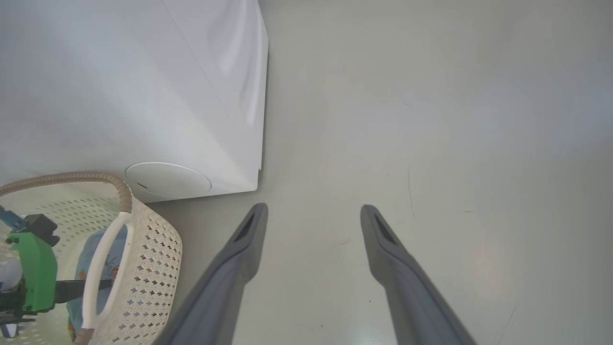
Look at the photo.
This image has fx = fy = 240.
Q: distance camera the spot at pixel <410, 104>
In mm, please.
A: 411 millimetres
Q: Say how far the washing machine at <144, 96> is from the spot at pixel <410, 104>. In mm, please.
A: 392 millimetres
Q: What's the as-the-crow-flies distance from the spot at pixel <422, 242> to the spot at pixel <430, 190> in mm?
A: 76 millimetres
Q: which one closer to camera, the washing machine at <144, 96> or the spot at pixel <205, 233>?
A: The washing machine at <144, 96>
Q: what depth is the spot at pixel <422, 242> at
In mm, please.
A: 300 millimetres
